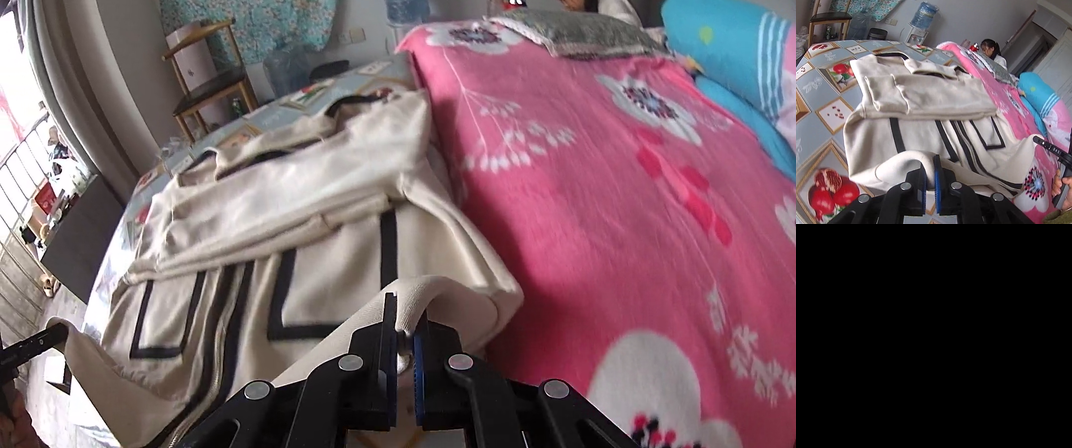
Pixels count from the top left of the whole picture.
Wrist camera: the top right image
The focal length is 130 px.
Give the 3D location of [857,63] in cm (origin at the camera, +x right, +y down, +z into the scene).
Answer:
(-20.0, -13.5, 30.0)

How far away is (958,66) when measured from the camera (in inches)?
21.68

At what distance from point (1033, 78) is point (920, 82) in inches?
43.36

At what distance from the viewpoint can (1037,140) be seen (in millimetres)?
296

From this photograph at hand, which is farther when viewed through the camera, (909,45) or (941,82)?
(909,45)

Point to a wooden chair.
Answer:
(826, 17)

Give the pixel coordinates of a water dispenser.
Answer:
(923, 19)

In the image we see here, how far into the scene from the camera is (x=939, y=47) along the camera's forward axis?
857 mm

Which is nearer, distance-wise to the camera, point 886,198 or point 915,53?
point 886,198

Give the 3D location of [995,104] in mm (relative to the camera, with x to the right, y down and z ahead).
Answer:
(276, -41, 556)

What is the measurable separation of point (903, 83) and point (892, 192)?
0.298 m

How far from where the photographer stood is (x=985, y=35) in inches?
86.14

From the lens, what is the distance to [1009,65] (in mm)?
3218

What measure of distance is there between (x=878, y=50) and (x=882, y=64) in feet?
0.401

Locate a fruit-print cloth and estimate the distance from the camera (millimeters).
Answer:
(818, 102), 196 millimeters

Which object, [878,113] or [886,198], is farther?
[878,113]

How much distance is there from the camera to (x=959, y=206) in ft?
0.203

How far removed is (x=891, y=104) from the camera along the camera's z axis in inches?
9.87

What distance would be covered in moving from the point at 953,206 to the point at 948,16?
2272 millimetres

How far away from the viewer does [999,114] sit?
0.448 m
